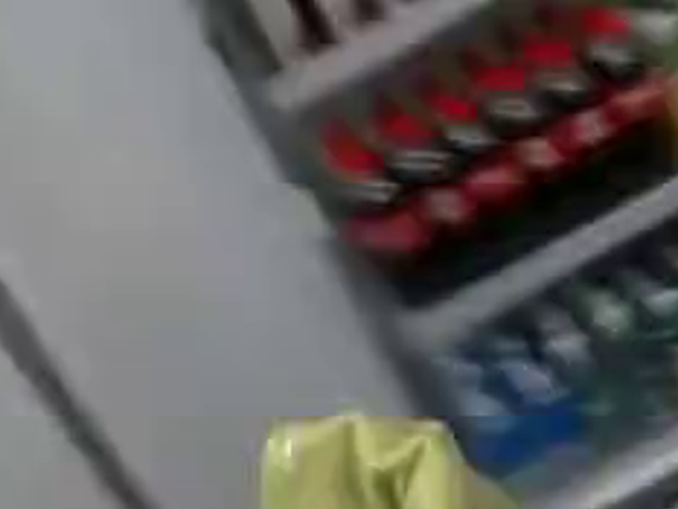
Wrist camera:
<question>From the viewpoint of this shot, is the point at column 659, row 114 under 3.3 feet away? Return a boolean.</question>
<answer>false</answer>
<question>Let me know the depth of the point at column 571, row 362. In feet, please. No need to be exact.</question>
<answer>4 feet</answer>
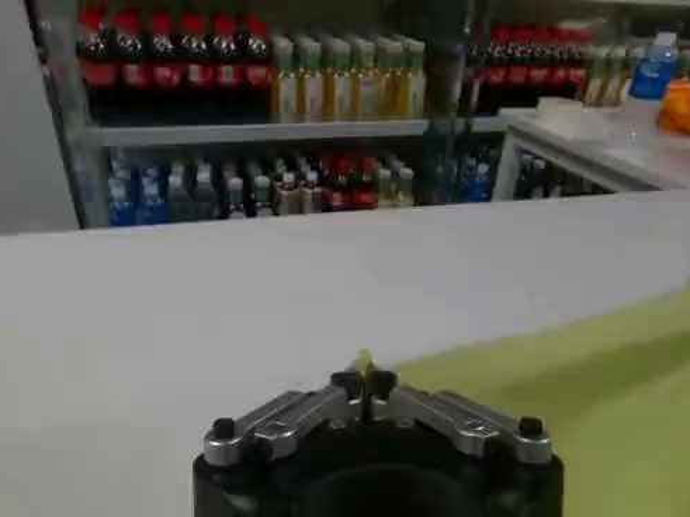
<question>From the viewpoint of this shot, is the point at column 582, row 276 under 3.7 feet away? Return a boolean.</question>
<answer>true</answer>
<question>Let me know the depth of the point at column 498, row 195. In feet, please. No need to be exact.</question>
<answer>4 feet</answer>
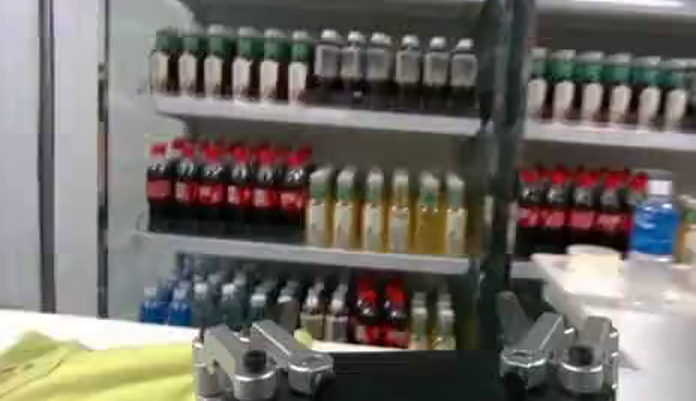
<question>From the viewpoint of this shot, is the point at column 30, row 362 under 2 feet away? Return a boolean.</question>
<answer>true</answer>
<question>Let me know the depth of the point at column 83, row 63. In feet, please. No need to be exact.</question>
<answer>6 feet</answer>
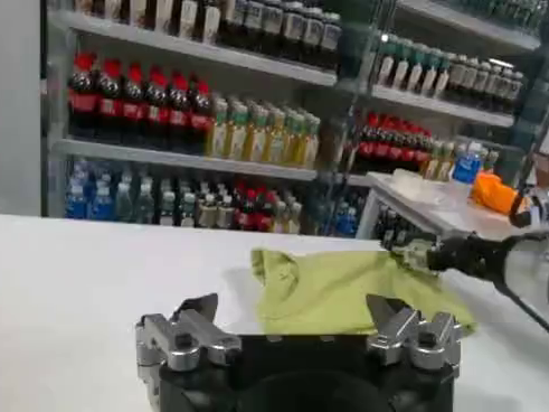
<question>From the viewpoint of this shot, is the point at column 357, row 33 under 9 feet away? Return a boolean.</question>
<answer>true</answer>
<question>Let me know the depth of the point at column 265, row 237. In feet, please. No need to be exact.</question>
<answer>2 feet</answer>
